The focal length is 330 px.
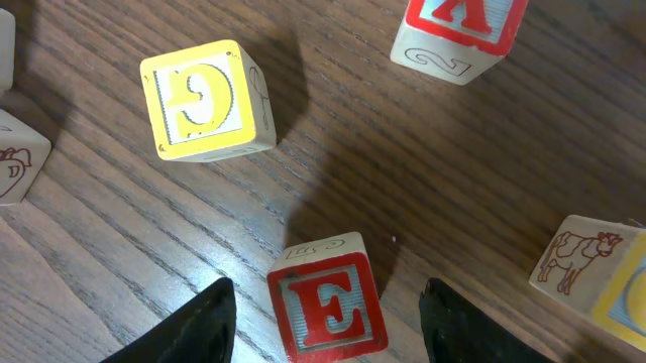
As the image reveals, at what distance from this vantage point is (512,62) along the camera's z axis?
11.7 centimetres

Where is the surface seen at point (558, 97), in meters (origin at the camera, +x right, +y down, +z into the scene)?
(0.083, -0.030, 0.116)

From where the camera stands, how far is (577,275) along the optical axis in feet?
0.326

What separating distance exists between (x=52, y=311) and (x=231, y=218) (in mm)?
83

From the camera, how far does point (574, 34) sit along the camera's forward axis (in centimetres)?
11.5

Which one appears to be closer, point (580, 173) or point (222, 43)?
point (222, 43)

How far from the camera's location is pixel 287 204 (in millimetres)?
124

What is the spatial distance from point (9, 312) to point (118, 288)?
0.155 ft

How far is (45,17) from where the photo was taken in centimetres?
12.7

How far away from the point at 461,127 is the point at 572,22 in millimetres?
53

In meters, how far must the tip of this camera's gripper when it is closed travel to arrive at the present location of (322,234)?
0.031

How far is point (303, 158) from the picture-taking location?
12.3 cm

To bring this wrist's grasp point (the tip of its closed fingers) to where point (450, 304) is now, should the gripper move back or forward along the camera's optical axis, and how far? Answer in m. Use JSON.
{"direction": "back", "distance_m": 0.018}

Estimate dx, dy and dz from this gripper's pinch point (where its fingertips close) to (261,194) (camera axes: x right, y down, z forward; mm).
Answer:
(-23, -29, 29)

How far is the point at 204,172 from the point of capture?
4.92 inches

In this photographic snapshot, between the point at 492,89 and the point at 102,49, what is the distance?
0.486ft

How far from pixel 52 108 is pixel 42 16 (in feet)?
0.117

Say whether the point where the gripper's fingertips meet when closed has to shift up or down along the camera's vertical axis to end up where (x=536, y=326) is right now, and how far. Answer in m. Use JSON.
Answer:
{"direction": "down", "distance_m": 0.019}

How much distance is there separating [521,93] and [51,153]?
0.592 ft

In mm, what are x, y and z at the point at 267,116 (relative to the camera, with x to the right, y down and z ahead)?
(-20, -22, 112)

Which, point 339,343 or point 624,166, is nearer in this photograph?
point 339,343

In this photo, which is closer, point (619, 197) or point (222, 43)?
point (222, 43)

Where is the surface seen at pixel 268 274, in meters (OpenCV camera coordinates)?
(-0.016, 0.027, 0.094)

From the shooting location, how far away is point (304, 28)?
121mm

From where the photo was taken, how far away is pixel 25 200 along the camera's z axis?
13.0cm
